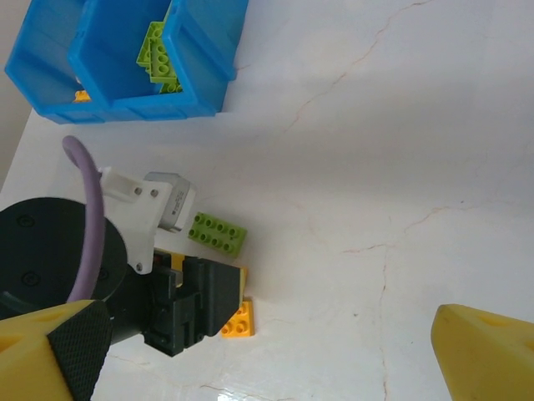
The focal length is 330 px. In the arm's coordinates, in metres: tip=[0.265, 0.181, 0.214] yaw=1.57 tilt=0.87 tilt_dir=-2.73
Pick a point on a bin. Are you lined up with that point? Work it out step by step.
Bin: pixel (142, 105)
Going straight down, the gripper lands at: (373, 310)
Offset right in the picture ≈ -0.230 m
Offset up in the picture ≈ 0.224 m
Picture right, in the arm's axes = (cos(yaw), sin(yaw)) = (cos(1.57), sin(1.57)) = (0.001, 1.000)
Picture up, in the arm's axes = (-sin(yaw), cos(yaw)) = (-1.000, 0.001)
Move = offset right × picture right + offset up × picture up = -0.230 × (0.001, 1.000) + 0.224 × (-1.000, 0.001) = (-0.224, -0.230) m
Goal = tip + move = (0.265, 0.181) + (-0.224, -0.230) = (0.041, -0.049) m
Length of the move = √((-0.224)² + (-0.230)²) = 0.321 m
Lined up (within 0.02 m)? 0.321 ≥ 0.02, so no
